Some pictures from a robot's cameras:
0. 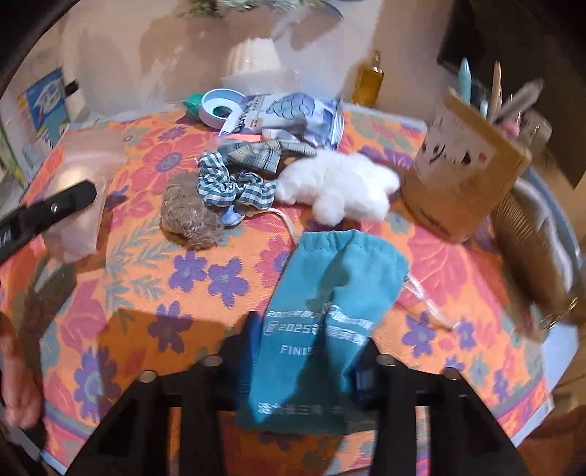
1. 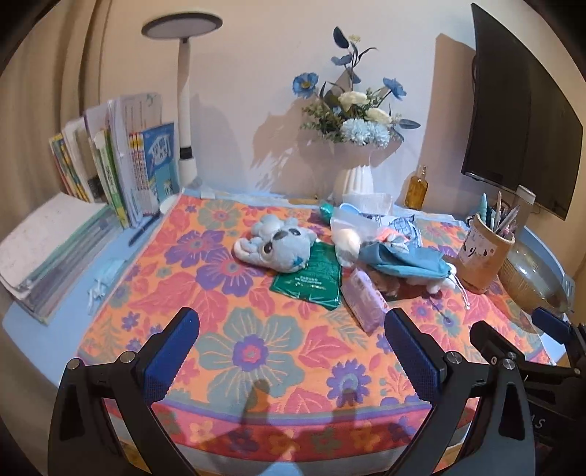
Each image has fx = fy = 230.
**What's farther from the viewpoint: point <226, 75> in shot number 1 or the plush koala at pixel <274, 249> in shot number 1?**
point <226, 75> in shot number 1

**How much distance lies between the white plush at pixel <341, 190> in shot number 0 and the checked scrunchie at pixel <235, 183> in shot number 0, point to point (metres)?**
~0.072 metres

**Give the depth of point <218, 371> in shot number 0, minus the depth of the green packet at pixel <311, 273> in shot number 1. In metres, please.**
-0.250 metres

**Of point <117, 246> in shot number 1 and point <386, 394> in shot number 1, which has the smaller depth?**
point <386, 394> in shot number 1

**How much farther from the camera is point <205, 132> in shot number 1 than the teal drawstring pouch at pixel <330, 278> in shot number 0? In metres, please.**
0.379 metres

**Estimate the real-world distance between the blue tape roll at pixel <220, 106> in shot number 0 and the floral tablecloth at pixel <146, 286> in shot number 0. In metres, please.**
~0.249 metres

